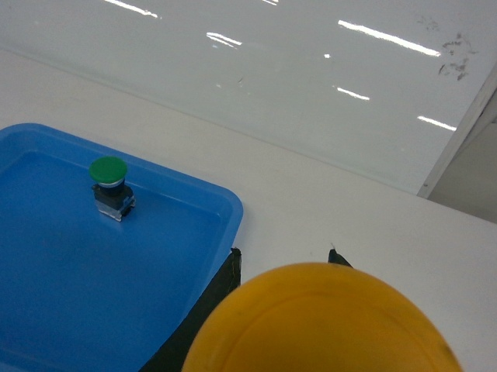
Ignoring the half of the frame that the green-capped button seen at <107, 170> is missing from, which half remains to look at, right or left?
Answer:
Left
Does the left half of the photo contain more or less of the green-capped button seen at <107, 170> than the right half?
Answer:
More
Using a heat-style depth colormap where near is light and far is dark, would the yellow cap seen at <303, 317> or the green-capped button seen at <107, 170> be the darker patch? Answer the yellow cap seen at <303, 317> or the green-capped button seen at <107, 170>.
Answer:
The green-capped button
